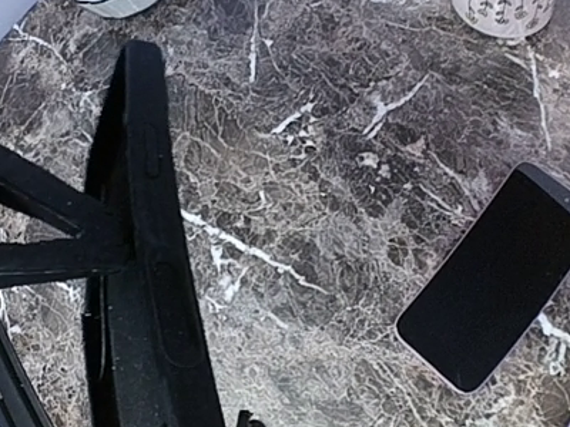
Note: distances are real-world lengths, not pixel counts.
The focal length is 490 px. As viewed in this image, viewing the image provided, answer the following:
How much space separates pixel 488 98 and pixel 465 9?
0.071m

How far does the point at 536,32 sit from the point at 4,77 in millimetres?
573

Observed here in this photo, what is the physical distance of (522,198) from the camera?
0.981ft

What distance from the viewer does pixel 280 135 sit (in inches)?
14.73

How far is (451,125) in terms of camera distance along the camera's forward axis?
0.337 meters

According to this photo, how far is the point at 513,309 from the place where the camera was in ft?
0.919

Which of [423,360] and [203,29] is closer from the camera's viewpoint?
[423,360]

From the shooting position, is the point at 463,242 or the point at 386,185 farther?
the point at 386,185

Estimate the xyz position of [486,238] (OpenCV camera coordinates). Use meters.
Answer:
(0.131, 0.017, 0.299)

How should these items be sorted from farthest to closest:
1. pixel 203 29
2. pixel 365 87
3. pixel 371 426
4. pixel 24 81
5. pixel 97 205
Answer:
pixel 24 81, pixel 203 29, pixel 365 87, pixel 371 426, pixel 97 205

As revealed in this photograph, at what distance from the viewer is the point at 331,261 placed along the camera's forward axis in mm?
333

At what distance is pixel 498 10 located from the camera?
31.0cm

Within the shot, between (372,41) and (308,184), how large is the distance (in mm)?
131

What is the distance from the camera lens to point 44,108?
468 millimetres

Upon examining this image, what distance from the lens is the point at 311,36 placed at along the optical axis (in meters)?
0.396

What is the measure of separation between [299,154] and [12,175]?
24.9 centimetres

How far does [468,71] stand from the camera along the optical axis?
34.5 centimetres

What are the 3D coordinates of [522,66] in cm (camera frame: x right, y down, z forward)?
(18.4, -10.8, 33.3)

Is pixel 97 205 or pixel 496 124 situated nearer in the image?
pixel 97 205

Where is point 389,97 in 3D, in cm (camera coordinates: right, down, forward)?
(8.0, -8.6, 35.7)

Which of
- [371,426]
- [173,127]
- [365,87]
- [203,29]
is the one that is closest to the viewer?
[371,426]

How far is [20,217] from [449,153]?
390 millimetres

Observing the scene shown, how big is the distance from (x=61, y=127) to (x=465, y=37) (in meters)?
0.385
